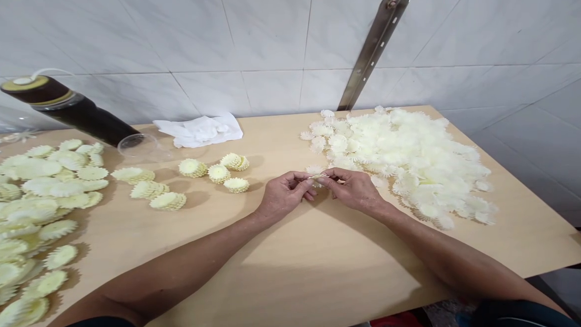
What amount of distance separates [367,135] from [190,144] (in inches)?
17.62

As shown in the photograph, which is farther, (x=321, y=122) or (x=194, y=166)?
(x=321, y=122)

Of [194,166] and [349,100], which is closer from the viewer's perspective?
[194,166]

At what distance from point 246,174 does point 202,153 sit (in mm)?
140

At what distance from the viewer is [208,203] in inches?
12.92

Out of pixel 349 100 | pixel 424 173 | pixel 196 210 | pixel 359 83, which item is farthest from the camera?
pixel 349 100

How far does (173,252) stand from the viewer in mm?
232

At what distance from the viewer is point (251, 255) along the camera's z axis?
0.273 metres

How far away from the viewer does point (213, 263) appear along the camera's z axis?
0.229 meters

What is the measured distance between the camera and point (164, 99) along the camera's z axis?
0.419 meters

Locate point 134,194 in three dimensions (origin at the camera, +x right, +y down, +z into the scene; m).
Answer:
(-0.287, 0.077, 0.295)

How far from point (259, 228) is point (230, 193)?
12.8cm

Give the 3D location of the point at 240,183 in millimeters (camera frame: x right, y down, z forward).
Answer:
(-103, 55, 327)

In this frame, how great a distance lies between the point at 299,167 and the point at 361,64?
1.250 ft

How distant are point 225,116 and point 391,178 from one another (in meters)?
0.506

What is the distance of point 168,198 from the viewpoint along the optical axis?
292 millimetres

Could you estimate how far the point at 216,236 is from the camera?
243 millimetres

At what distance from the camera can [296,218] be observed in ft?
1.026

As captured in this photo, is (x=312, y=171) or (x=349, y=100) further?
(x=349, y=100)

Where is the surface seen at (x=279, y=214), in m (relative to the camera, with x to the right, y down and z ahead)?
(-0.018, 0.115, 0.260)

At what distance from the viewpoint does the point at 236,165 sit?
34.8cm

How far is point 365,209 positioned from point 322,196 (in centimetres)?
10.0

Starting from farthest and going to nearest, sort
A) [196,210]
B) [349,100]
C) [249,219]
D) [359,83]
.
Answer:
[349,100] > [359,83] > [196,210] > [249,219]
